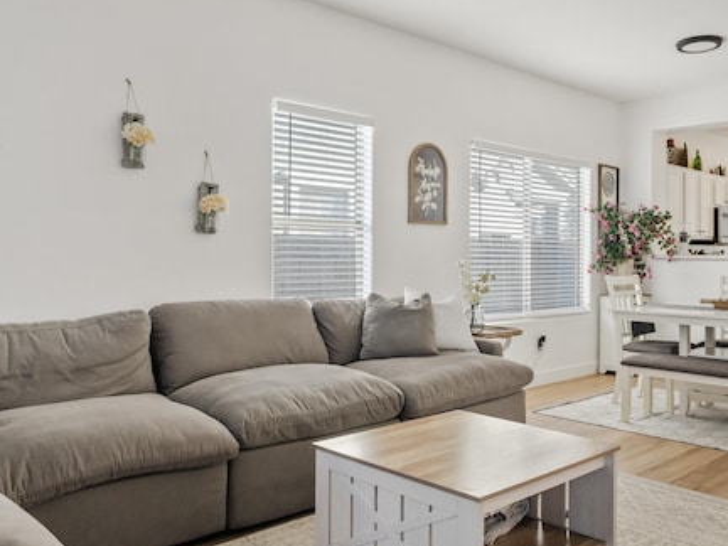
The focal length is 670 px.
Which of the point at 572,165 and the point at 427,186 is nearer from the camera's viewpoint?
the point at 427,186

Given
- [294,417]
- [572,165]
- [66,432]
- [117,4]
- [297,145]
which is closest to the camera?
[66,432]

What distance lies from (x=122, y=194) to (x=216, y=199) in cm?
48

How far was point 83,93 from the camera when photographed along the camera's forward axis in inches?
134

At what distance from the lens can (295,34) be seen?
13.7 feet

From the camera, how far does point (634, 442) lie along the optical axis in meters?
4.03

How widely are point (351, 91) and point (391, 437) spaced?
2610mm

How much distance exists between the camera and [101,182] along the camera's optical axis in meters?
3.47

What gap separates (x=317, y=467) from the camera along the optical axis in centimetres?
249

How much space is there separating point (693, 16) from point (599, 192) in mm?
2411

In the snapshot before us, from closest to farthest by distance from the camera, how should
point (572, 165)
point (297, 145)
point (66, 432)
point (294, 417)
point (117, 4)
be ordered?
point (66, 432) → point (294, 417) → point (117, 4) → point (297, 145) → point (572, 165)

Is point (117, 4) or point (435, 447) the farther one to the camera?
point (117, 4)

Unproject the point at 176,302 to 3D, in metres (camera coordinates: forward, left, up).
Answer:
(3.67, 0.99, -0.15)

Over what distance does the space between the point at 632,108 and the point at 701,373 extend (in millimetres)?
3522

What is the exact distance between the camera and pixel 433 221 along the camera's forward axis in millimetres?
4943

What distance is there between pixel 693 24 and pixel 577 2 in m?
0.95

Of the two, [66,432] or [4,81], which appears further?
[4,81]

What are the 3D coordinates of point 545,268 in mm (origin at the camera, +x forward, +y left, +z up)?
(6019, -1648, 39)

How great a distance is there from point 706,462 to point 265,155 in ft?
10.0

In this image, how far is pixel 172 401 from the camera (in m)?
3.06

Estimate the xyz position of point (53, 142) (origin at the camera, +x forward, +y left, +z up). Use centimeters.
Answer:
(332, 147, 63)

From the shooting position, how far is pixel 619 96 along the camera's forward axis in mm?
6420

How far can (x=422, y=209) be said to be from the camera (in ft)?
16.0
